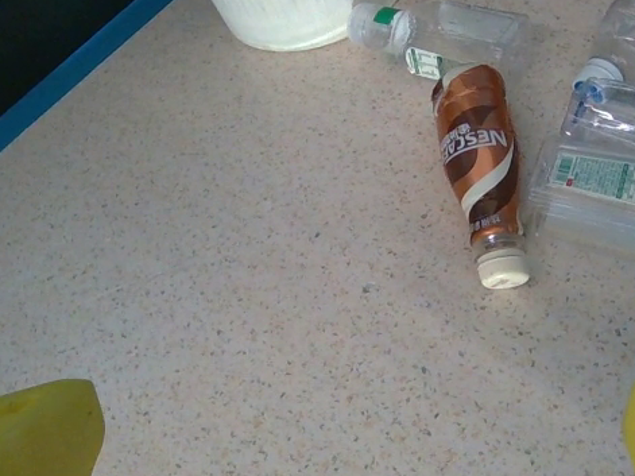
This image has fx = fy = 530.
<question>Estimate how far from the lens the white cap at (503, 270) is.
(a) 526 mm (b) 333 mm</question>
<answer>b</answer>
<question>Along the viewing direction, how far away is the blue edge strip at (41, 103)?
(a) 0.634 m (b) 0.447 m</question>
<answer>a</answer>
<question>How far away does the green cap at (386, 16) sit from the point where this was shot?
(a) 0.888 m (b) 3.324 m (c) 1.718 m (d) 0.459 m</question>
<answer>d</answer>
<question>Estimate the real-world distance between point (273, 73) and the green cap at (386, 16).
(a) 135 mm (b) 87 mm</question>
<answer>a</answer>
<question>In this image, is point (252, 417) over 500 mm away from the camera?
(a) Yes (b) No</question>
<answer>b</answer>
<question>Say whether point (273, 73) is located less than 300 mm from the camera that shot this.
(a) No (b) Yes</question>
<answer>a</answer>
